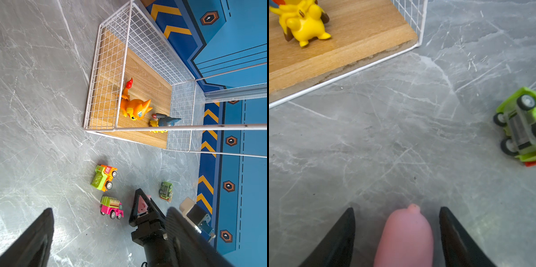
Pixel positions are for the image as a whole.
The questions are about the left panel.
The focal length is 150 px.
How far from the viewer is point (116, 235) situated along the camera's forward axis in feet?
1.108

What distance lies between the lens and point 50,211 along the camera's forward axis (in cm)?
8.4

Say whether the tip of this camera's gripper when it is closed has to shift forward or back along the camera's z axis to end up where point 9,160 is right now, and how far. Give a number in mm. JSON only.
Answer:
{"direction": "forward", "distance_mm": 81}

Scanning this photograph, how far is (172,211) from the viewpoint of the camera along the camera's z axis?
93mm

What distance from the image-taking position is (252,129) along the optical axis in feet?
0.405

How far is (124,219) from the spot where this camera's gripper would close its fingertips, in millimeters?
301

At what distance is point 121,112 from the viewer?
32.5 cm

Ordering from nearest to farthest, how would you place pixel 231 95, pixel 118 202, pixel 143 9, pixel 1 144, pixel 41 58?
pixel 1 144
pixel 41 58
pixel 118 202
pixel 143 9
pixel 231 95

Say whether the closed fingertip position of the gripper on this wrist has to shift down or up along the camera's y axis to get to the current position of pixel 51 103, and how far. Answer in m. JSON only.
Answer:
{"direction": "up", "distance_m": 0.093}

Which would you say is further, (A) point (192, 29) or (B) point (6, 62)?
(A) point (192, 29)

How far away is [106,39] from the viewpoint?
28.4cm

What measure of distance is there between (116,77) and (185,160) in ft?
1.500

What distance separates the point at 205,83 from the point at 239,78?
127mm

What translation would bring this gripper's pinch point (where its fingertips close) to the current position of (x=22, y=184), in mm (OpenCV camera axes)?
(-139, 17, 94)

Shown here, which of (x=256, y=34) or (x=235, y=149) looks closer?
(x=256, y=34)

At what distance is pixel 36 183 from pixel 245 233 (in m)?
0.833

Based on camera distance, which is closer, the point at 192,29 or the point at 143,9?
the point at 143,9

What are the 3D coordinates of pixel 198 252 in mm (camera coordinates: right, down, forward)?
(26, 46, 68)

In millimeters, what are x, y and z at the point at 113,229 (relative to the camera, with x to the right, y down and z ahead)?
(-48, 197, 329)

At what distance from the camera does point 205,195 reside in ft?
2.622

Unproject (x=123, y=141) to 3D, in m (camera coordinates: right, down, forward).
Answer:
(-0.025, 0.018, 0.351)

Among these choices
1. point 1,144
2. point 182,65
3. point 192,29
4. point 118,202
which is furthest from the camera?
point 182,65

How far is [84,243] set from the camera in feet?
0.894

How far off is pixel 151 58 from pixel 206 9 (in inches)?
7.60

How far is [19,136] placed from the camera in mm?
184

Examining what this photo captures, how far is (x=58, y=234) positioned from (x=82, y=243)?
57mm

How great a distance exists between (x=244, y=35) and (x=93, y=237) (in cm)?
66.8
